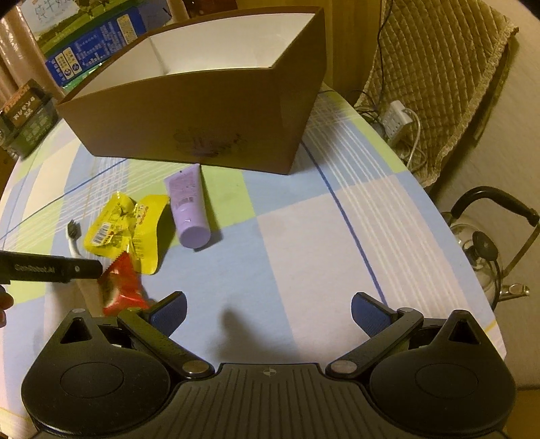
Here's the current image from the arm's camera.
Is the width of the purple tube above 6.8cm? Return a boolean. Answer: False
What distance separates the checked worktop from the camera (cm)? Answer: 22.0
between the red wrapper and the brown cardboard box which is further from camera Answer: brown cardboard box
